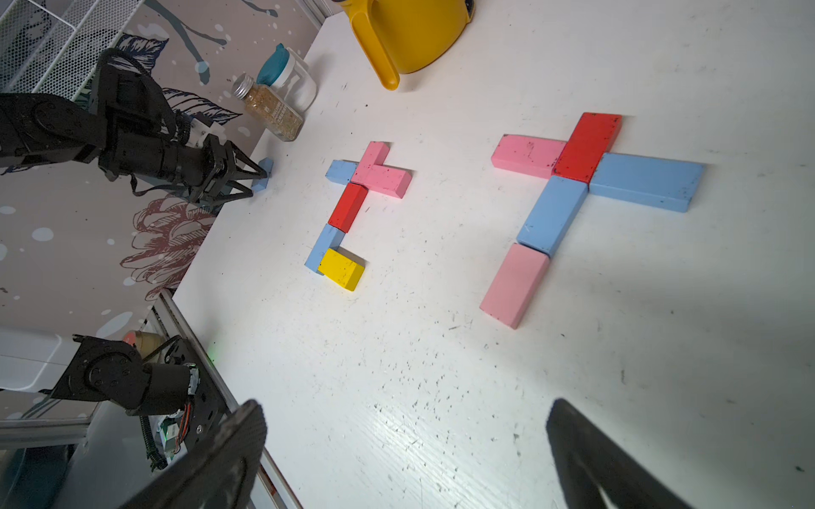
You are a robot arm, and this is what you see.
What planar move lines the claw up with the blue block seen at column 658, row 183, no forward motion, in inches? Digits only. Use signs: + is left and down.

[-6.9, -1.5]

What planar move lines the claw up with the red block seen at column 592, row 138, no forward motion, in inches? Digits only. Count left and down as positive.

[-6.0, -2.4]

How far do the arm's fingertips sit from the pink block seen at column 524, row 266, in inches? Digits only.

6.6

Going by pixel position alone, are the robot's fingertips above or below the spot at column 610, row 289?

below

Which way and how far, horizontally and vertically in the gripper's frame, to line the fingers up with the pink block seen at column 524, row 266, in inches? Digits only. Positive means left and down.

[-3.7, 0.9]

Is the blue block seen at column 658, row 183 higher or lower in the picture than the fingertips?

higher

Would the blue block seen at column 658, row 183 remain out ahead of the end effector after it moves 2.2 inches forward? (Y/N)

Y

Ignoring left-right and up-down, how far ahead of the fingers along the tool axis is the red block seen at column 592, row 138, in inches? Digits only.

7.4

